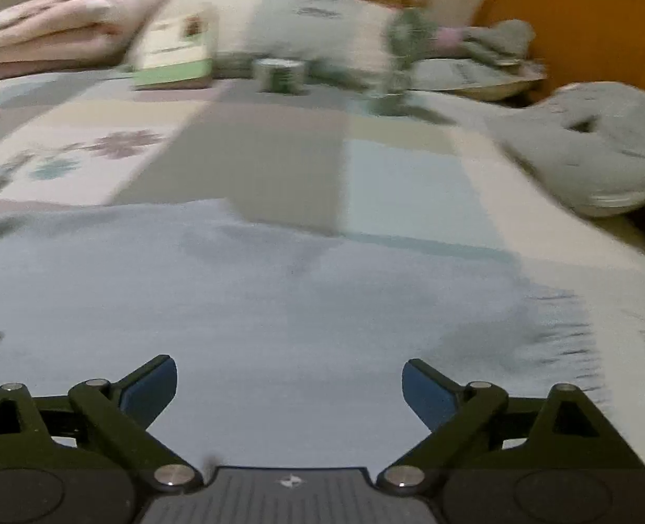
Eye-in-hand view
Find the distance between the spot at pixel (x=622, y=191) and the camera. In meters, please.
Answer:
0.387 meters
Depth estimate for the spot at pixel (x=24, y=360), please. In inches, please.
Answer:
7.7 inches
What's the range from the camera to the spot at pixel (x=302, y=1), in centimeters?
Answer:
75.7 centimeters
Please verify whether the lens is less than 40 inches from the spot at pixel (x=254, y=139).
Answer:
yes
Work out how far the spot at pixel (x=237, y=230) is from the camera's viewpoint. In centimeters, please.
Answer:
31.5 centimeters
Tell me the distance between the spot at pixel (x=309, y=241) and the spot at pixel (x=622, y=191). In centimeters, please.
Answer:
41.2 centimeters
